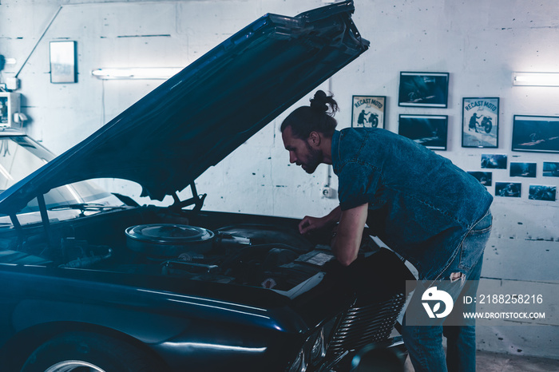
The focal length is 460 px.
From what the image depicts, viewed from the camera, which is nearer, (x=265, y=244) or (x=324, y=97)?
(x=324, y=97)

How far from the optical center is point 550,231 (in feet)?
11.1

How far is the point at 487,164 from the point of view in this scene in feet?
11.4

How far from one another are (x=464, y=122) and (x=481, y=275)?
1.16m

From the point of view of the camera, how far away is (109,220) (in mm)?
2375

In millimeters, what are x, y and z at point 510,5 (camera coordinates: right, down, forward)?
(1685, -1312, 3367)

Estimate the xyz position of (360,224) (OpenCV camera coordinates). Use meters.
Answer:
(0.27, 0.13, 1.56)

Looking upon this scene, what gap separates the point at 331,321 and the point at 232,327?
37cm

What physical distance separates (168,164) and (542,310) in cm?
295

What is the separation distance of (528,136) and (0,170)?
11.3ft

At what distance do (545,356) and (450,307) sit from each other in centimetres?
237

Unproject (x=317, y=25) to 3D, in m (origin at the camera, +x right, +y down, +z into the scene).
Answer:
(0.13, -0.56, 1.61)

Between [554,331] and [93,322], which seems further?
[554,331]

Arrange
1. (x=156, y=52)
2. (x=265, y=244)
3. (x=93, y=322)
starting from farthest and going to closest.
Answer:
(x=156, y=52)
(x=265, y=244)
(x=93, y=322)

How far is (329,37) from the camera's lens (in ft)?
5.76

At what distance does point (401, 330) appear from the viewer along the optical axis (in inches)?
68.8

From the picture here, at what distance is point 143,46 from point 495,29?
285 cm

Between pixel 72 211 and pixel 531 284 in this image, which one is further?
pixel 531 284

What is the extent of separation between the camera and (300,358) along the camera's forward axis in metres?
1.39

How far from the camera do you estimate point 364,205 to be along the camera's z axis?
157 centimetres

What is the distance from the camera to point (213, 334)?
4.58ft

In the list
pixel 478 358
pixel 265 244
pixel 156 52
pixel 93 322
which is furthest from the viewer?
pixel 156 52

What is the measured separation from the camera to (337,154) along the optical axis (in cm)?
164
